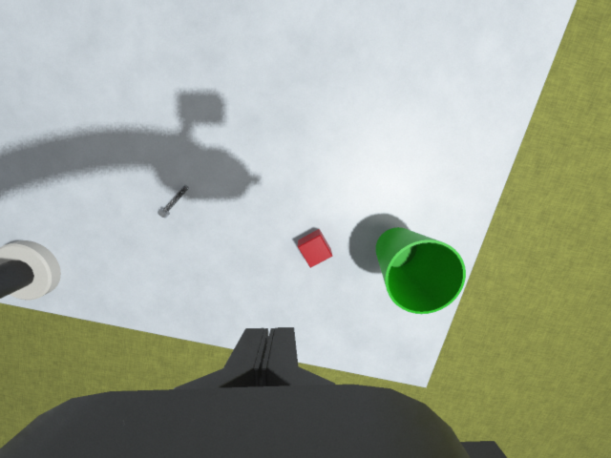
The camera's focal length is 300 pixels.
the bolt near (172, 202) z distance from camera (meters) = 0.419
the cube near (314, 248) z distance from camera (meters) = 0.407
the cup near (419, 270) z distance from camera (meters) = 0.415
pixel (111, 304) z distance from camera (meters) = 0.471
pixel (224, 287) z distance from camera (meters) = 0.462
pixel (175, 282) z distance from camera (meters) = 0.461
